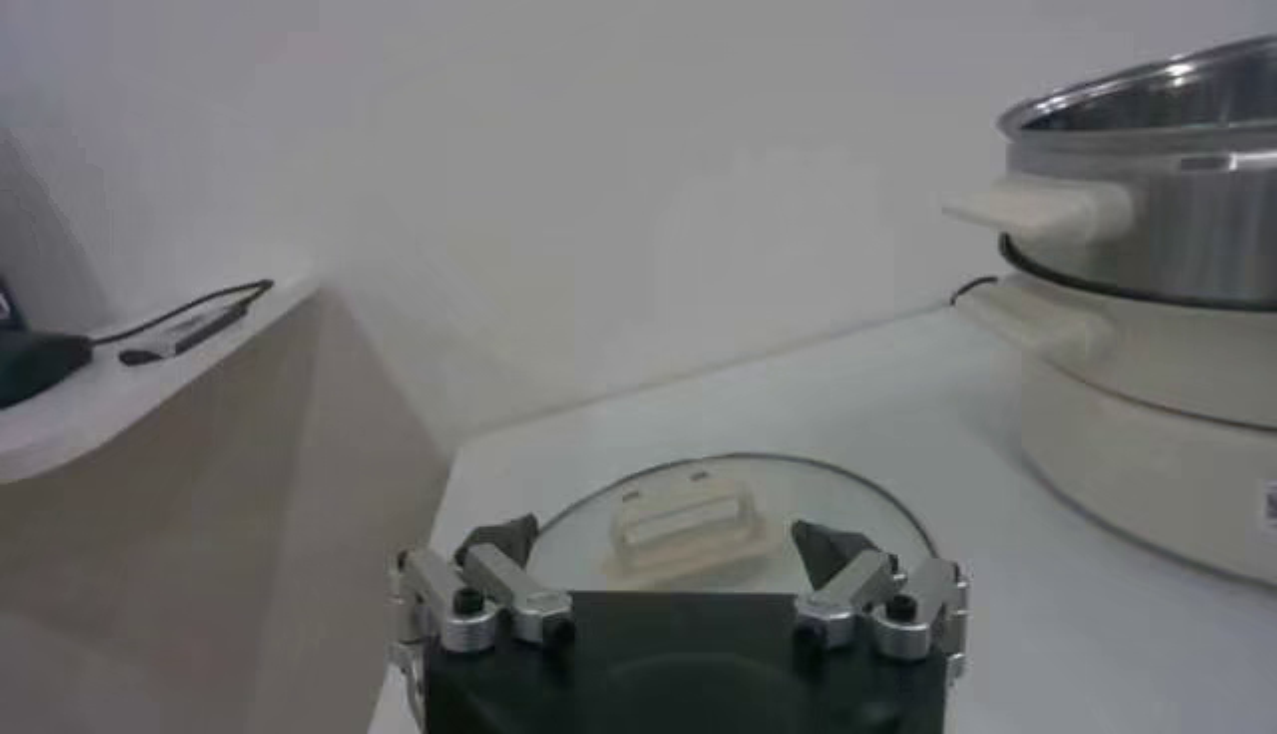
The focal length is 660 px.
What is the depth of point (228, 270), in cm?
62.4
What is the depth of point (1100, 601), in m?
0.332
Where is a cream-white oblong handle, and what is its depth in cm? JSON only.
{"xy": [1048, 210], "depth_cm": 29.8}
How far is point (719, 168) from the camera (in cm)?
62.3
